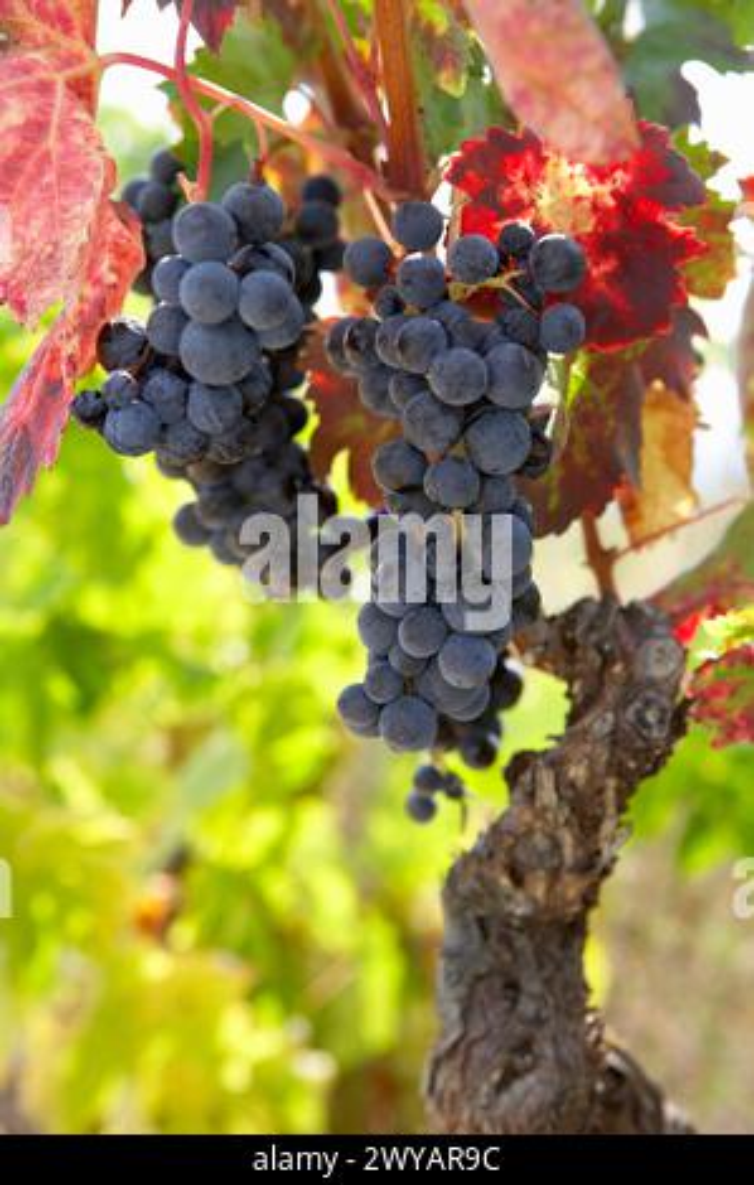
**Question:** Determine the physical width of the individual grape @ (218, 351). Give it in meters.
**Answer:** around 0.015 m

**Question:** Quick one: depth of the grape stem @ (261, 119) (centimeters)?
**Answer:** around 48.9 cm

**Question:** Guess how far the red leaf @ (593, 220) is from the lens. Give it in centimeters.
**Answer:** around 48.8 cm

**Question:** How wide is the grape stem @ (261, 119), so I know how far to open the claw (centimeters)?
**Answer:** around 0.3 cm

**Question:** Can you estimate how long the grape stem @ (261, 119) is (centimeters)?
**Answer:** around 6.6 cm

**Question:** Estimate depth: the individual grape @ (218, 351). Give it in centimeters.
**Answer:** around 46.2 cm

